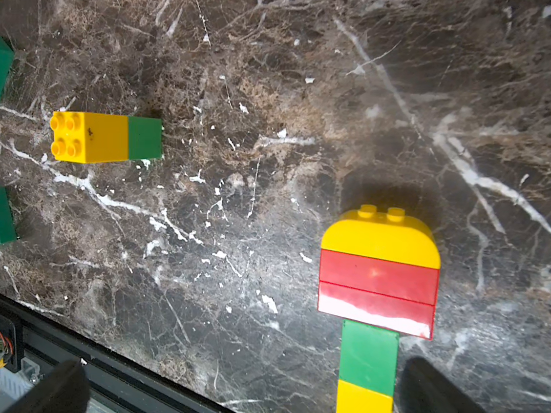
### What vertical offset, in the gripper frame, lies between the yellow brick at pixel x=364, y=407 and the gripper's approach axis (cm)?
Down 11.4 cm.

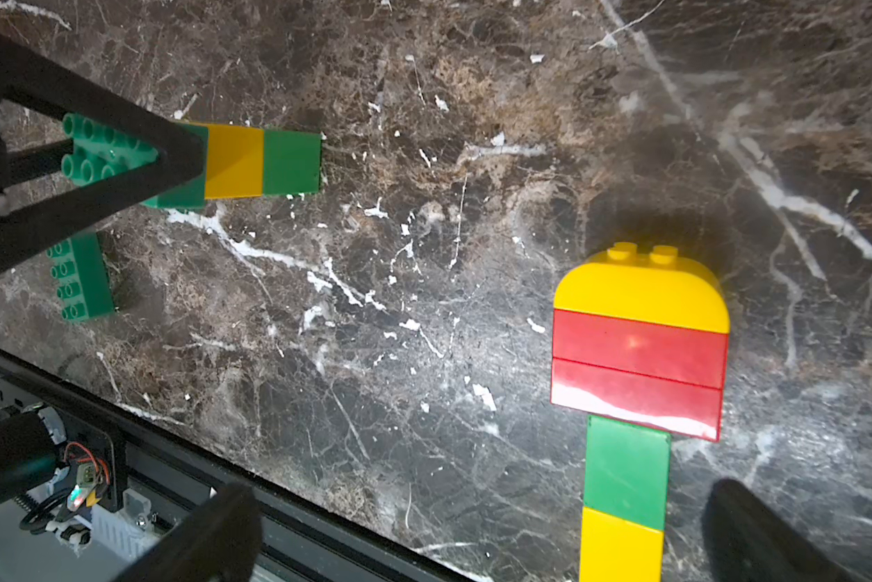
### What vertical offset, in the gripper frame, lies between the yellow brick at pixel x=620, y=545 and the gripper's approach axis (cm)?
Down 10.0 cm.

